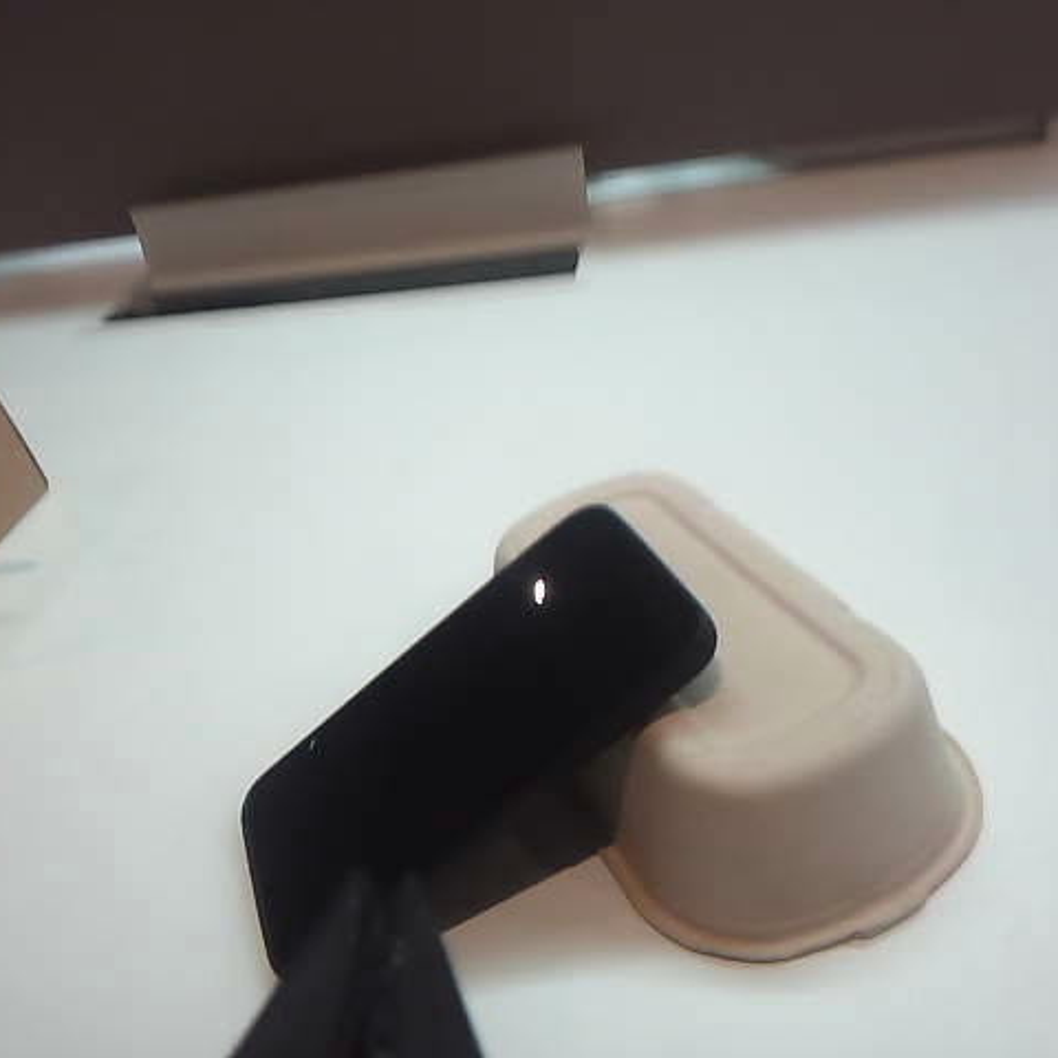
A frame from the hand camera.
Give the true size of the dark phone at (x=578, y=640) along its longest axis. I need it in inches. Round it.
6 inches
